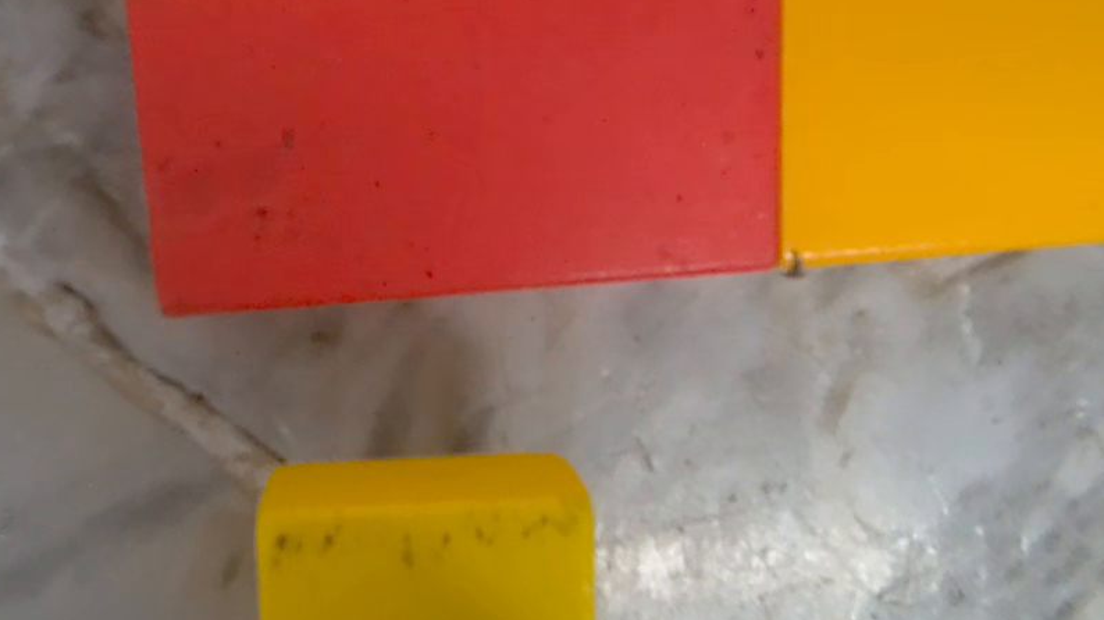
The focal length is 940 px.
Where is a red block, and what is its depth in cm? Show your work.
Position in the image: (420, 124)
Edge pixels: (142, 146), (778, 106)
Apparent size = sqrt((778 - 142)^2 + (146 - 106)^2) = 637 px
Actual size: about 6.0 cm
Distance from the camera = focal length * actual size / apparent size = 940 * 6.0 / 637 = 8.9 cm
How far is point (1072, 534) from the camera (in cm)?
11.7
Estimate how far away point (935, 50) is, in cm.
9.1
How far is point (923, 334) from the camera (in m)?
0.111
